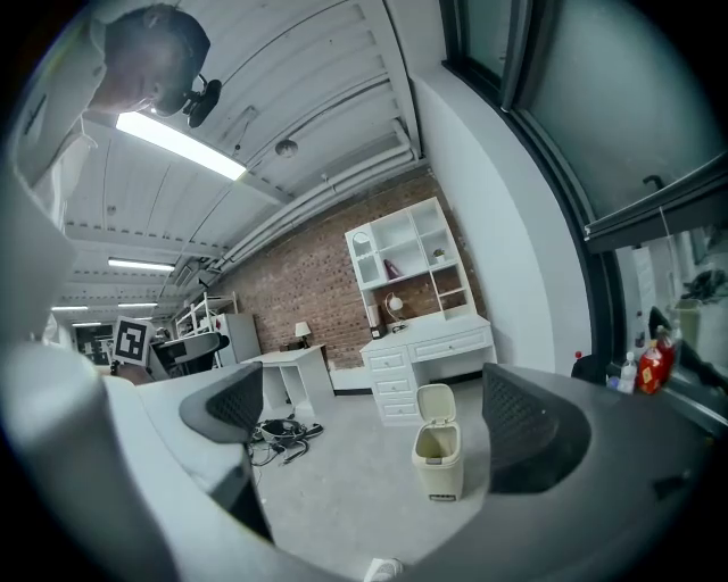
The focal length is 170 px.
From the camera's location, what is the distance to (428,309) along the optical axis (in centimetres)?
180.7

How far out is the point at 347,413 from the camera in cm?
163.5

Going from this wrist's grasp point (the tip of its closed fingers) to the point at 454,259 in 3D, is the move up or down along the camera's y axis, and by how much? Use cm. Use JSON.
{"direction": "up", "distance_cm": 27.4}

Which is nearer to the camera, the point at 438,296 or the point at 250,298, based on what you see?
the point at 438,296

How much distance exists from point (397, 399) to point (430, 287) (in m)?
1.159

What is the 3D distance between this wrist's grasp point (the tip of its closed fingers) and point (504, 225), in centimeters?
105.3

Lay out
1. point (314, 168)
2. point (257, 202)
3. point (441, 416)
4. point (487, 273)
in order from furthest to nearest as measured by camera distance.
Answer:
point (257, 202) → point (314, 168) → point (487, 273) → point (441, 416)

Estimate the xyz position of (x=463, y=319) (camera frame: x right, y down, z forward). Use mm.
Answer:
(794, 297, 1311)

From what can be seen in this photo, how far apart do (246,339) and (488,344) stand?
10.818 ft

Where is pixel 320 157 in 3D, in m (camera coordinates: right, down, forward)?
(-0.575, -1.526, 1.749)

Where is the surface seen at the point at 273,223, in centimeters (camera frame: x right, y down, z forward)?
(-136.6, -88.4, 222.6)

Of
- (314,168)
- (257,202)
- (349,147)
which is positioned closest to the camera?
(349,147)

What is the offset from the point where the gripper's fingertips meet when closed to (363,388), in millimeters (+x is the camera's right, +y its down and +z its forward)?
(-54, 1283, 1907)

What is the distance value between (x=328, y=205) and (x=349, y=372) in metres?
2.282

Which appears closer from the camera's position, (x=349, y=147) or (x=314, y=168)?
(x=349, y=147)

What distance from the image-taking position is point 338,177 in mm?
1723

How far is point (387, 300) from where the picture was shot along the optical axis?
1.955 metres

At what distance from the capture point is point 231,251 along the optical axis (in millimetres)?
2447

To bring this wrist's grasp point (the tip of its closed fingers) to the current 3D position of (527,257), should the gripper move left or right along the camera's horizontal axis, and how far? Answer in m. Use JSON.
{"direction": "right", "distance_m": 0.752}

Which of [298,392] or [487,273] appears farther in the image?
[298,392]

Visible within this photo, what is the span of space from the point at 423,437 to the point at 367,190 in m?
2.474

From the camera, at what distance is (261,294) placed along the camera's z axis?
2.746 metres

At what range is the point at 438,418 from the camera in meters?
0.728

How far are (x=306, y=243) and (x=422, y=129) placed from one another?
2052 millimetres

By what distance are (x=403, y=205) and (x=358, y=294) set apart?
3.980 ft

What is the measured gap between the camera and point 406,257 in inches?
71.46

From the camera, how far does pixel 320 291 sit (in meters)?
2.297
